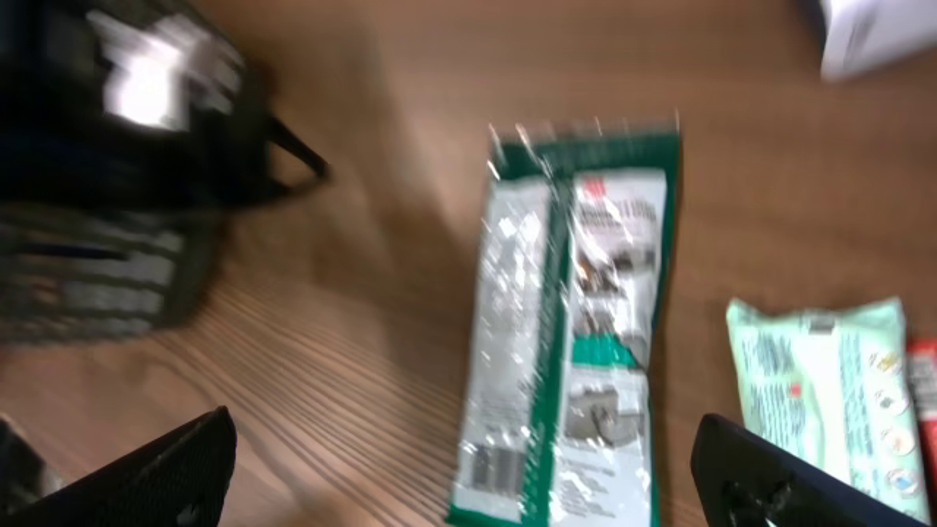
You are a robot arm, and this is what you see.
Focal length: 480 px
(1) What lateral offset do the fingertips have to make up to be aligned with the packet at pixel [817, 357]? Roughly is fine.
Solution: 19 centimeters right
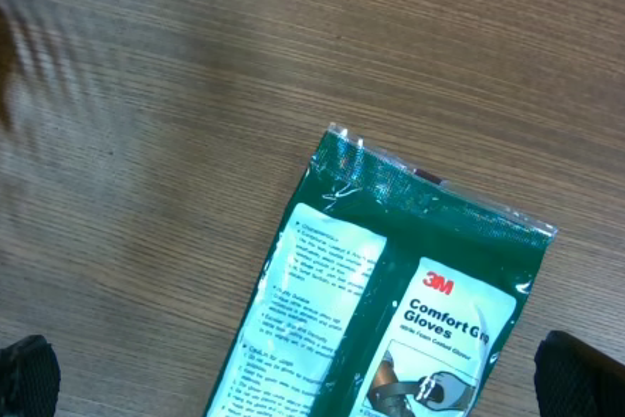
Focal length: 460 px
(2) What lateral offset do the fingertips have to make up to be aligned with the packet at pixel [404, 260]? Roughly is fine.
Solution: 6 centimeters right
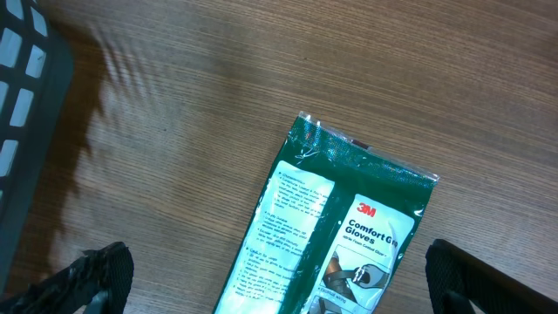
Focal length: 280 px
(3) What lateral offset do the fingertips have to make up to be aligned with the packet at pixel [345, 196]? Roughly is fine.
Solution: 6 centimeters right
